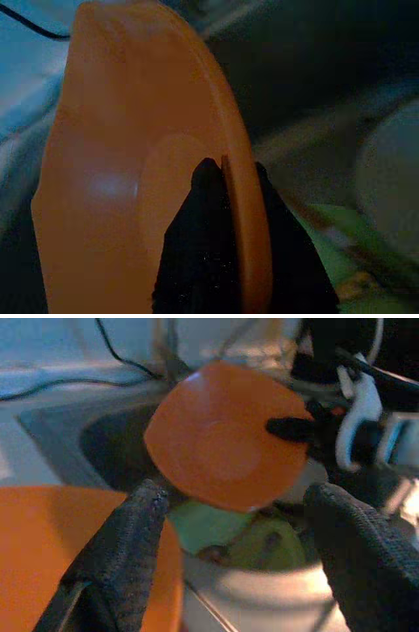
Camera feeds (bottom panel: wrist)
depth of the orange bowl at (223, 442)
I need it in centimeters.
approximately 32.7 cm
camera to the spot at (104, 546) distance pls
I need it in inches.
approximately 2.6 in
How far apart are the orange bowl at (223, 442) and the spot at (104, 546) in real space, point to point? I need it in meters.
approximately 0.272 m
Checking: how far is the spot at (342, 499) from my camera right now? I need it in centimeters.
approximately 8.1 cm
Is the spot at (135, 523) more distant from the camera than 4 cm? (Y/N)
Y
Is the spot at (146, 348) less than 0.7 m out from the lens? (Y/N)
Y
